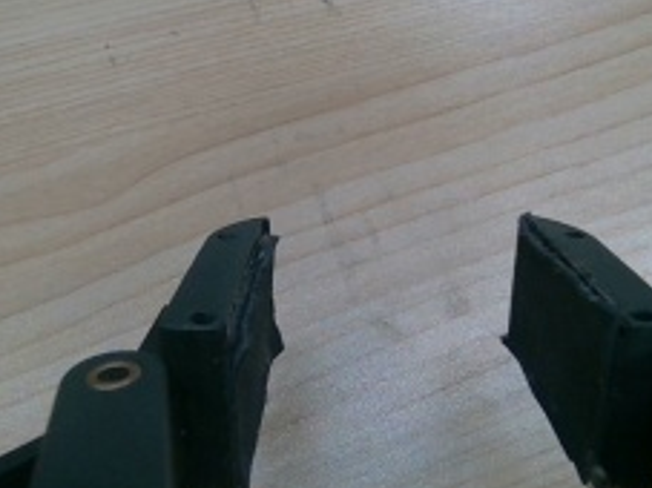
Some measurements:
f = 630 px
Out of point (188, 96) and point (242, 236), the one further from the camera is point (188, 96).
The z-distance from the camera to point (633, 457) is 0.077 metres.
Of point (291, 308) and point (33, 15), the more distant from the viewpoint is point (33, 15).
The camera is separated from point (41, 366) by 0.137 metres.
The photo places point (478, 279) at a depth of 0.141 metres.
